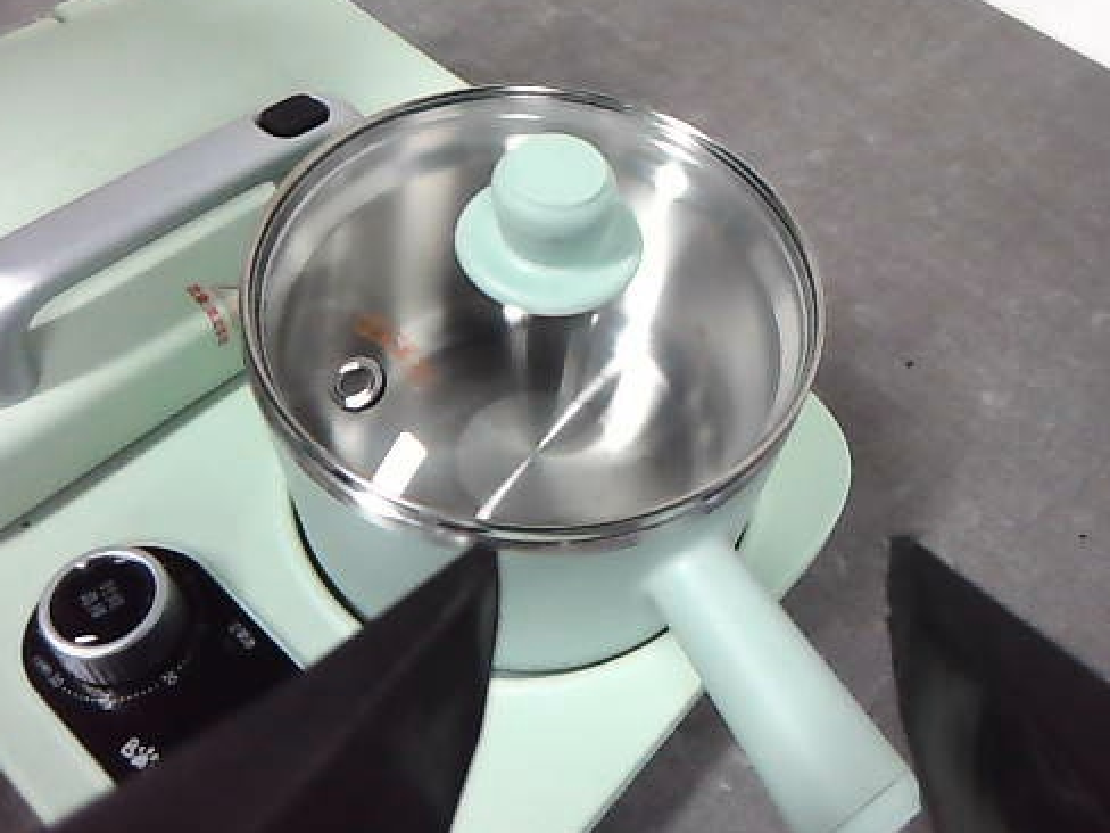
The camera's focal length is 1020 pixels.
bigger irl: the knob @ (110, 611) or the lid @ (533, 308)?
The lid.

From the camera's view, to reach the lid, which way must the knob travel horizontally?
Right.

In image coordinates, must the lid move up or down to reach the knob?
Down.

